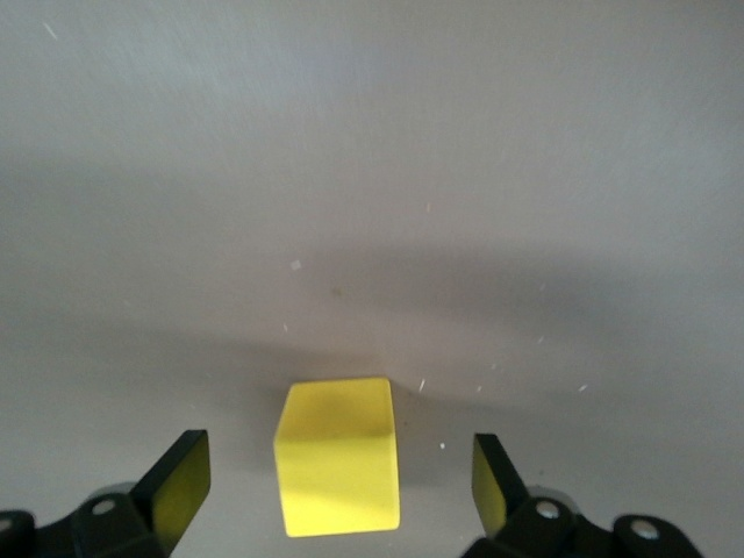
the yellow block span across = 49 mm
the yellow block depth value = 180 mm
